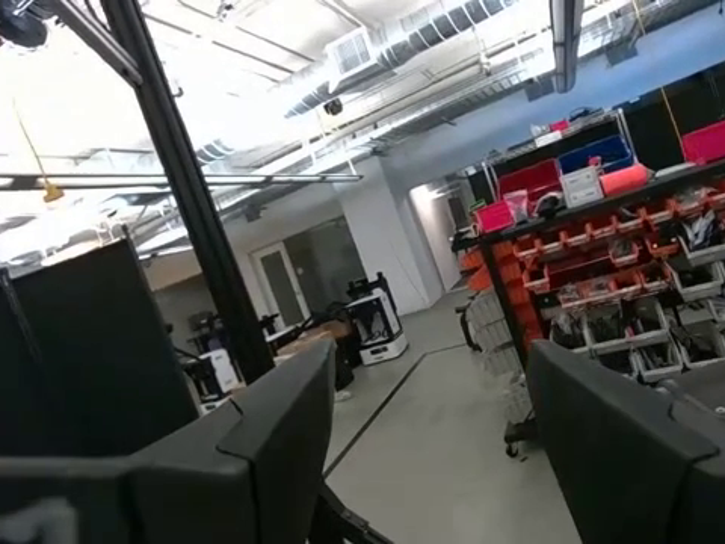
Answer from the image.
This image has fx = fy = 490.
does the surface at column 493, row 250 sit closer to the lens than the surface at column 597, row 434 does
No.
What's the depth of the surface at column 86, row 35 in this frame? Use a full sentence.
The distance between the lens and the surface at column 86, row 35 is 0.54 metres.
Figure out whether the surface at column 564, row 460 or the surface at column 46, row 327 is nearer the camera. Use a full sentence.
When the surface at column 46, row 327 and the surface at column 564, row 460 are compared by distance to the camera, the closer is the surface at column 564, row 460.
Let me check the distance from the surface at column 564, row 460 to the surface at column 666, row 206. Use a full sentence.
The surface at column 564, row 460 and the surface at column 666, row 206 sit about 2.01 metres from each other.
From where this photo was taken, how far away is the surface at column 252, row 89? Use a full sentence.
The depth of the surface at column 252, row 89 is 4.21 metres.
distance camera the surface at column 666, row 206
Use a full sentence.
The surface at column 666, row 206 has a depth from the camera of 1.75 metres.
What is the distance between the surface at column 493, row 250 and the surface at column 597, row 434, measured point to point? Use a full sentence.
The segment joining the surface at column 493, row 250 and the surface at column 597, row 434 has a length of 2.31 metres.
